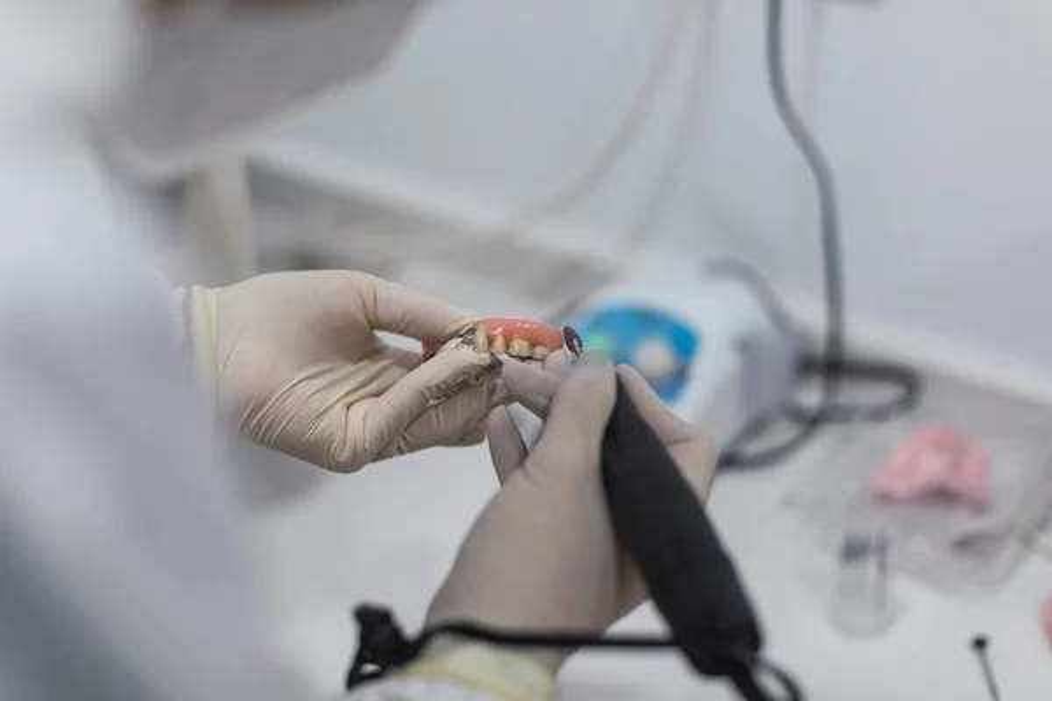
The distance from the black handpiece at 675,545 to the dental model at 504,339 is 13.4 cm.
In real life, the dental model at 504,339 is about 5.8 cm long.
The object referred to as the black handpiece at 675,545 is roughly 15.0 cm long.
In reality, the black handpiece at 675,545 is 3.1 cm wide.
